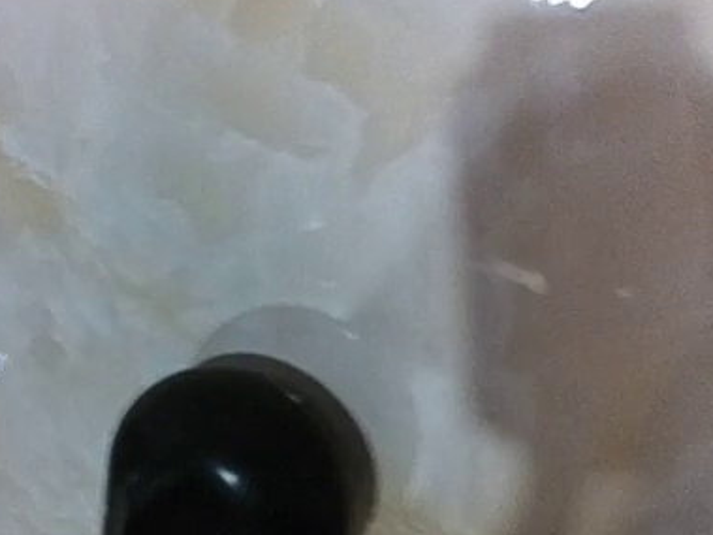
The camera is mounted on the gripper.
* **camera-to-glossy black charging case seen at (234, 513) distance:** 79 millimetres.
* **camera-to-point (595, 259) distance:** 77 millimetres.
* **camera-to-point (666, 253) distance:** 74 millimetres.
* **camera-to-point (633, 400) distance:** 79 millimetres.
* **camera-to-point (326, 225) distance:** 89 millimetres.
